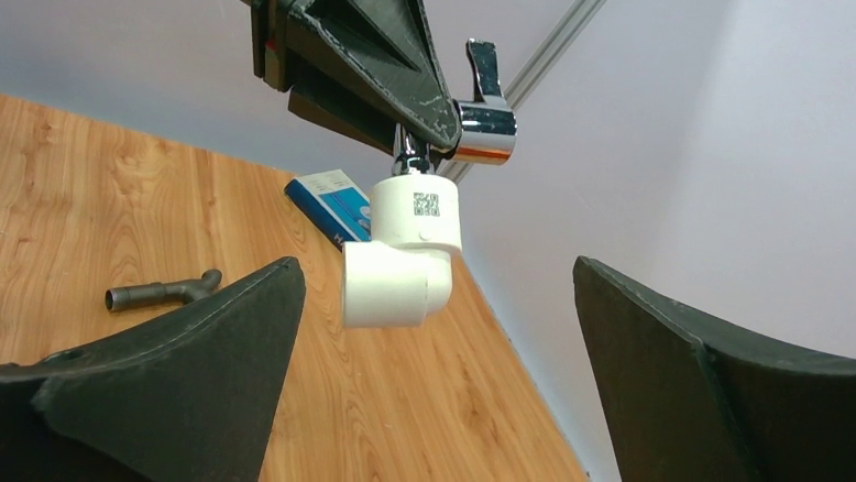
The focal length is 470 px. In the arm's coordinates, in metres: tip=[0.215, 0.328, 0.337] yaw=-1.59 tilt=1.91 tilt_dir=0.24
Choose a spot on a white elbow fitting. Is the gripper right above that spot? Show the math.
White elbow fitting: at (397, 278)
Going straight down, the gripper lands: below the picture
Error right in the picture ~ 0.000 m
Error up in the picture ~ 0.017 m
Picture right, in the arm's axes = (cos(yaw), sin(yaw)) = (cos(-1.59), sin(-1.59)) = (-0.019, -1.000)
Picture up, in the arm's axes = (-sin(yaw), cos(yaw)) = (1.000, -0.019)
Move = error right * picture right + error up * picture up = 0.000 * (-0.019, -1.000) + 0.017 * (1.000, -0.019) = (0.017, 0.000) m
Goal = tip + move = (0.215, 0.328) + (0.017, 0.000) = (0.232, 0.328) m
Distance to move = sqrt(0.017**2 + 0.000**2) = 0.017 m
Lined up (within 0.02 m)? 0.017 < 0.02, so yes
